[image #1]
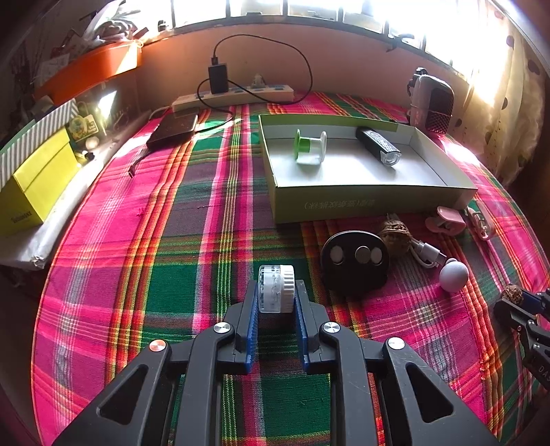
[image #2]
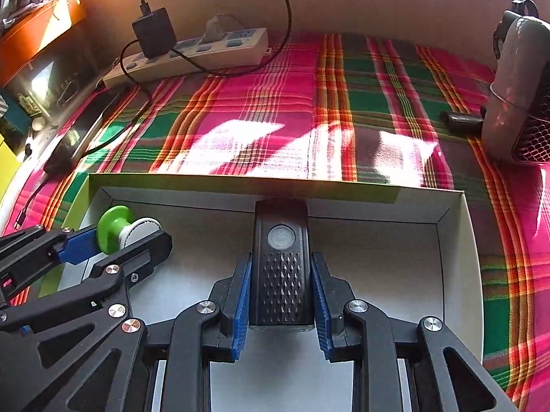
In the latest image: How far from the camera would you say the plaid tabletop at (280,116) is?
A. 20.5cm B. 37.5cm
A
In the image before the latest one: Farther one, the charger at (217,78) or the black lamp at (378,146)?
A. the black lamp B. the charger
B
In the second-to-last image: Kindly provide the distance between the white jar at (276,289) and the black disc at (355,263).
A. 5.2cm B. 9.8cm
A
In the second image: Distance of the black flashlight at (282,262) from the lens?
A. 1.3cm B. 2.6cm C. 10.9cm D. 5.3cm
C
